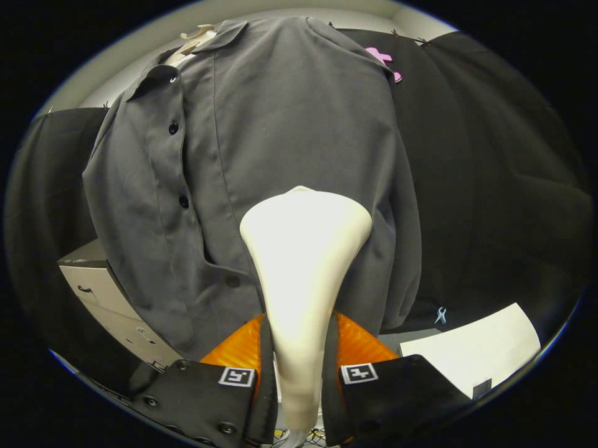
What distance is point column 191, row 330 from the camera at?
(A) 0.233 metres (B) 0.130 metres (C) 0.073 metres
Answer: (A) 0.233 metres
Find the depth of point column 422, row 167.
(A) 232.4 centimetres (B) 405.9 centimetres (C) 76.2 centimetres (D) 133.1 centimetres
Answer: (C) 76.2 centimetres
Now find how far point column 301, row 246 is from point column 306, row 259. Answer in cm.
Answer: 1.0 centimetres
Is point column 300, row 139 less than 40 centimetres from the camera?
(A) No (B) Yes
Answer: (B) Yes
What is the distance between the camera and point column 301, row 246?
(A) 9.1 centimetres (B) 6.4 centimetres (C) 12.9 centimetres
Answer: (C) 12.9 centimetres
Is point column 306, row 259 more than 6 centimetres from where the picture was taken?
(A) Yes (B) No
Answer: (A) Yes
